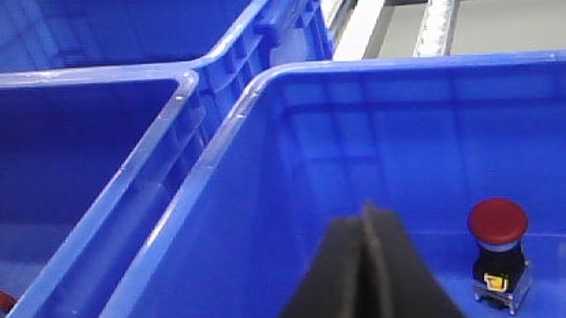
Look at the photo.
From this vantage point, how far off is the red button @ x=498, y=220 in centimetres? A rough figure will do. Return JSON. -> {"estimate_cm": 44}
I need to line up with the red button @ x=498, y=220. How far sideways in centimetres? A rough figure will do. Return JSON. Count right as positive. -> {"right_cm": 9}
